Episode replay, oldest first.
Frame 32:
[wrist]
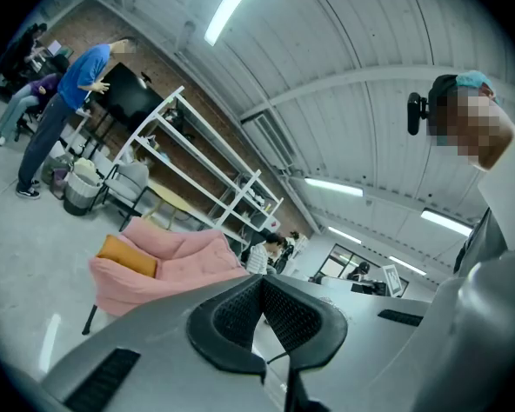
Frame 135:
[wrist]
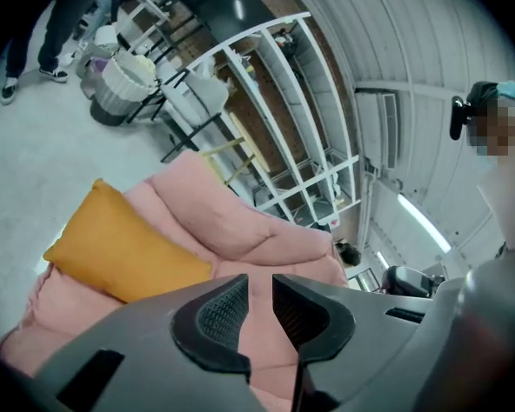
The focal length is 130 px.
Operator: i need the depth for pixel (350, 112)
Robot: 5.9 feet
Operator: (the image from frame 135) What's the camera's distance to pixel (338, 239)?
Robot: 13.9 feet
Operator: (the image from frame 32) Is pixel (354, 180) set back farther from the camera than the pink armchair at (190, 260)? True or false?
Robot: True
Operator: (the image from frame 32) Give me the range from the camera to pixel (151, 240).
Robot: 2.6 feet
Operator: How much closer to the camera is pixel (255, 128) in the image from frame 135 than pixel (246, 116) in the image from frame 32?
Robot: 1.7 feet
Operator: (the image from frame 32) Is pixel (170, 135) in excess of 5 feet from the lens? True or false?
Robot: True
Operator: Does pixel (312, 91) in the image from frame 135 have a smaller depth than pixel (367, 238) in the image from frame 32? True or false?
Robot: True
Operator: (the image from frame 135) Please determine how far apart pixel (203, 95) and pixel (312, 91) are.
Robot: 5.4 feet
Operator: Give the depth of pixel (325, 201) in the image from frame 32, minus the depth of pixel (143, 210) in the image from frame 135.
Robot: 11.6 feet
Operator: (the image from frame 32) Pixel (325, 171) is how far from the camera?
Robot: 8.9 feet
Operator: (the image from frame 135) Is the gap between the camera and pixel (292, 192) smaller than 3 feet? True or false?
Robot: False
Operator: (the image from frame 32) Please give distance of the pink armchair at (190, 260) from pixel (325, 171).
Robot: 9.7 feet
